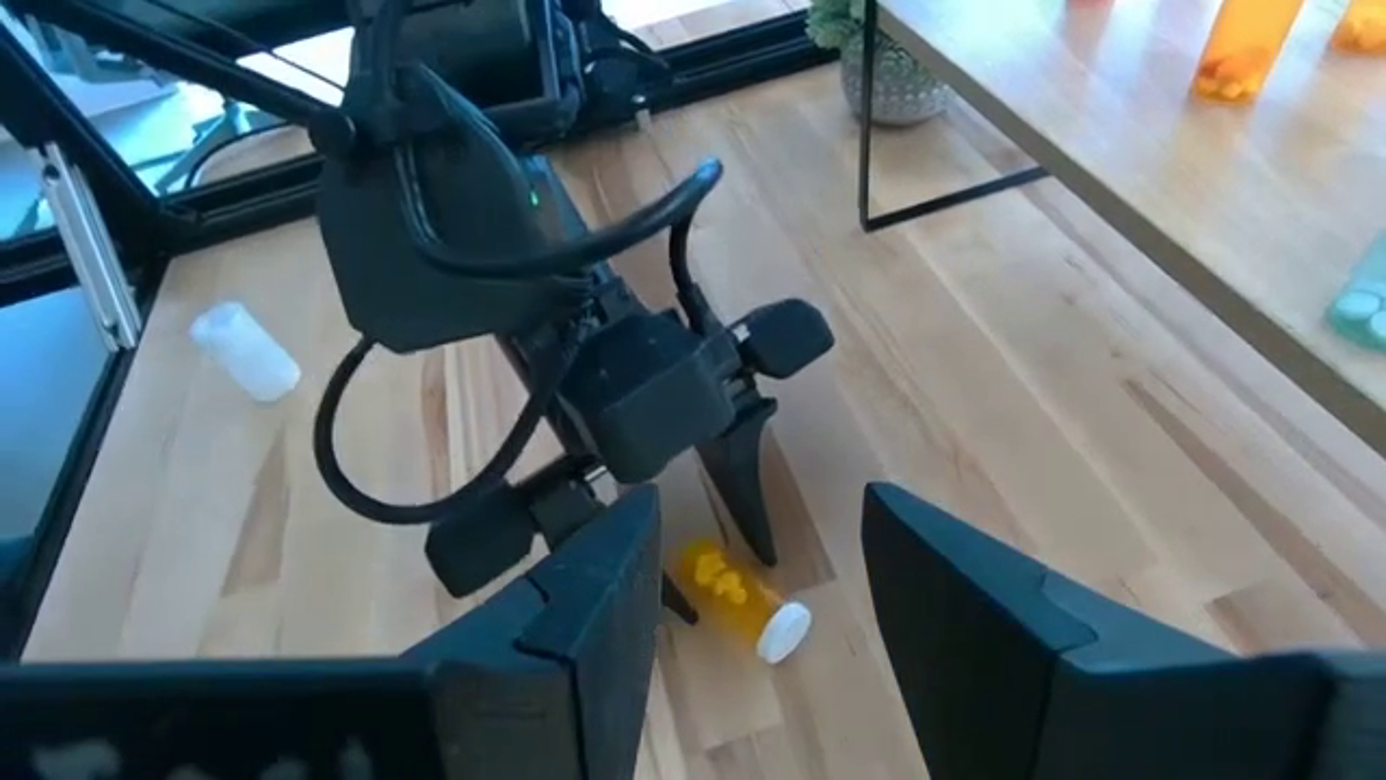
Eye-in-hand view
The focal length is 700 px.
Question: What is the position of the bottle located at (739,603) expressed in the camera frame? Axes: x right, y down, z forward. Answer in centimeters.
Answer: (1.5, 9.5, 31.1)

